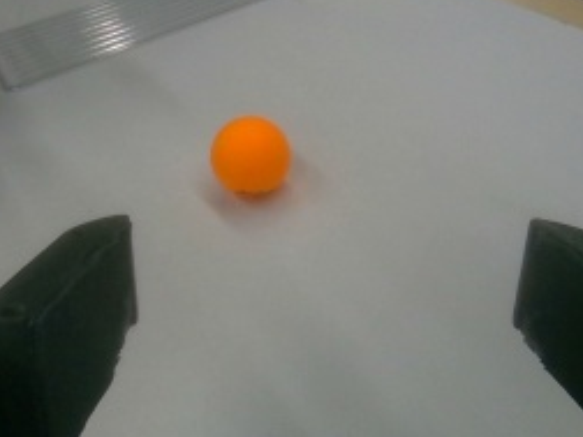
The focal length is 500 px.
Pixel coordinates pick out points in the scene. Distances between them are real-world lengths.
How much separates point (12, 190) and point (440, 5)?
13.59 inches

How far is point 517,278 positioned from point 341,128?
132 mm

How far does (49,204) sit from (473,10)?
1.131ft

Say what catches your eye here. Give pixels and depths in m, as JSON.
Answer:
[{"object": "ball", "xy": [251, 156], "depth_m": 0.238}]

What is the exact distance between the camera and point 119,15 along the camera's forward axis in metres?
0.355

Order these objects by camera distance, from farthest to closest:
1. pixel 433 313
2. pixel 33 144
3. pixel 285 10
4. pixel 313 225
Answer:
1. pixel 285 10
2. pixel 33 144
3. pixel 313 225
4. pixel 433 313

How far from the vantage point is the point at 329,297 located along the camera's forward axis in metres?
0.224

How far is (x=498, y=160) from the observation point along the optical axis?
28.1 centimetres

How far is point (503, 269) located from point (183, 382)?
14.9 centimetres

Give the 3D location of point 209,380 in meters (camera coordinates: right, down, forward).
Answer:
(-0.032, 0.064, 0.198)

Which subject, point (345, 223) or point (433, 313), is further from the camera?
point (345, 223)

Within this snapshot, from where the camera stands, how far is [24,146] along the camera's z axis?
0.298 m

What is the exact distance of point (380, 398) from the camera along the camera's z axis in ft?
0.632

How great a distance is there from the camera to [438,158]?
0.284m

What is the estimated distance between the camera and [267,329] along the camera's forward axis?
8.38 inches

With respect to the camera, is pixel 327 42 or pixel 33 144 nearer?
pixel 33 144

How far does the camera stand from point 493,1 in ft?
1.351

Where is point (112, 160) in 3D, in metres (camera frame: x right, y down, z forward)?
(-0.104, -0.033, 0.287)
